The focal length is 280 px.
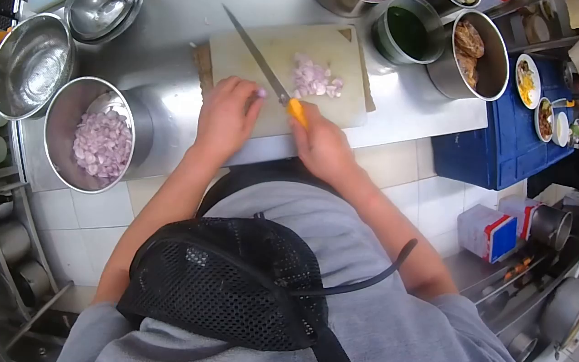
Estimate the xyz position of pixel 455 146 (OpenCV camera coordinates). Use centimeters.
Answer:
(85.4, -15.1, 125.3)

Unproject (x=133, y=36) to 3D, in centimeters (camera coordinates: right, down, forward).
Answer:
(-31.5, -29.4, 45.5)

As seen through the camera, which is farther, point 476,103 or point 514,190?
point 514,190

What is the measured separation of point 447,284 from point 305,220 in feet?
0.873

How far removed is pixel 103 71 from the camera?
0.454m

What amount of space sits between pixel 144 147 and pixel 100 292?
31.0cm

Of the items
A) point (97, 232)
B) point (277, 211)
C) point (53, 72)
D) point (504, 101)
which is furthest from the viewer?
point (97, 232)

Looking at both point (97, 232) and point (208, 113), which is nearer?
point (208, 113)

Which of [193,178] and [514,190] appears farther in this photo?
[514,190]

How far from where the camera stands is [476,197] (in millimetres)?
1628

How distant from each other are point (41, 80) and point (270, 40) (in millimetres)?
488

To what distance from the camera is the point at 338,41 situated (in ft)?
1.642

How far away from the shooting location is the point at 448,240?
162.1 cm

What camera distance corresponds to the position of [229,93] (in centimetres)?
42.1

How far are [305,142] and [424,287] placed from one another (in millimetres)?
301

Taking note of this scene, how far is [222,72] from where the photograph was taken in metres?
0.477

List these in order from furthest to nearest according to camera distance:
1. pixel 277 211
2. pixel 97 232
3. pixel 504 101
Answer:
1. pixel 97 232
2. pixel 504 101
3. pixel 277 211

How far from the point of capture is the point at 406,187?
1528 millimetres

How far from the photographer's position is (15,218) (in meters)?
0.992

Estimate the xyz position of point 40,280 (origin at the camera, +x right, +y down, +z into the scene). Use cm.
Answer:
(-134.4, 61.1, 102.9)

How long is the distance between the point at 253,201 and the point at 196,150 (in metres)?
0.130

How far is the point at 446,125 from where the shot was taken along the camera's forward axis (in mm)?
619

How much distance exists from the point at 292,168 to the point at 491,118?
98.9 centimetres
